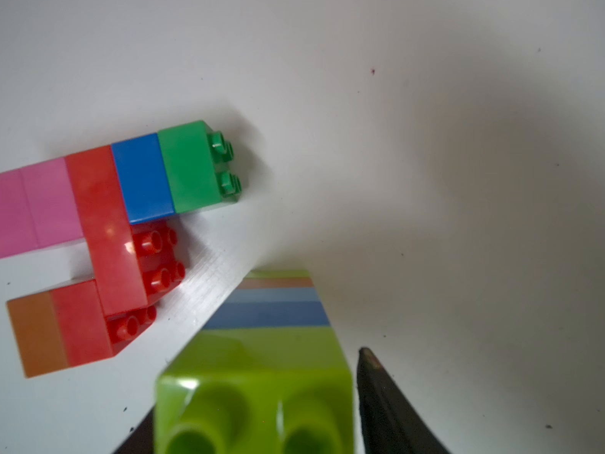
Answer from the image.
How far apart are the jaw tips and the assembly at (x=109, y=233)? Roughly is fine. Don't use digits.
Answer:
nine centimetres
